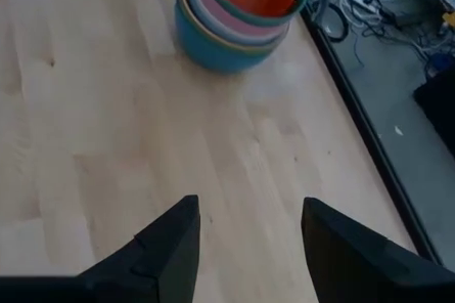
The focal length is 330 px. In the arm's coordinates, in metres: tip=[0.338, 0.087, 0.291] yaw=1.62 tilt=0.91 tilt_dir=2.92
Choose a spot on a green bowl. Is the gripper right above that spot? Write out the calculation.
Green bowl: at (253, 19)
Where the gripper would land: (136, 299)
Offset right in the picture ≈ 0.094 m
Offset up in the picture ≈ 0.319 m
Picture right, in the arm's axes = (cos(yaw), sin(yaw)) = (cos(1.62), sin(1.62)) = (-0.049, 0.999)
Picture up, in the arm's axes = (-sin(yaw), cos(yaw)) = (-0.999, -0.049)
Move = offset right * picture right + offset up * picture up = 0.094 * (-0.049, 0.999) + 0.319 * (-0.999, -0.049) = (-0.323, 0.078) m
Goal = tip + move = (0.338, 0.087) + (-0.323, 0.078) = (0.015, 0.165) m
Length of the move = sqrt((-0.323)^2 + 0.078^2) = 0.332 m
Lined up (within 0.02 m)? 0.332 >= 0.02, so no
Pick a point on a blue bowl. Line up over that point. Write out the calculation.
Blue bowl: at (217, 56)
Where the gripper would land: (136, 299)
Offset right in the picture ≈ 0.072 m
Offset up in the picture ≈ 0.321 m
Picture right, in the arm's axes = (cos(yaw), sin(yaw)) = (cos(1.62), sin(1.62)) = (-0.049, 0.999)
Picture up, in the arm's axes = (-sin(yaw), cos(yaw)) = (-0.999, -0.049)
Move = offset right * picture right + offset up * picture up = 0.072 * (-0.049, 0.999) + 0.321 * (-0.999, -0.049) = (-0.324, 0.056) m
Goal = tip + move = (0.338, 0.087) + (-0.324, 0.056) = (0.014, 0.143) m
Length of the move = sqrt((-0.324)^2 + 0.056^2) = 0.329 m
Already lined up (within 0.02 m)? 0.329 >= 0.02, so no
